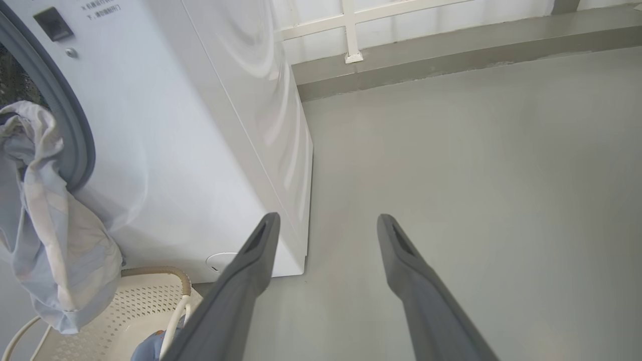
### How far off is the raised grey kerb @ column 452, row 49 from whoever took this picture, in millimeters?
around 843 millimeters

### How far off is the spot at column 520, row 343 from whoever took this picture, in millimeters?
around 318 millimeters

### How far off is the hanging garment @ column 49, row 225 from whoever took this picture, in millimeters?
around 277 millimeters

### How far off is the spot at column 387, row 74 from whoever took this picture, in millimeters?
around 873 millimeters

### How far off is the spot at column 500, row 286 from whoever took this picture, in millimeters?
around 373 millimeters

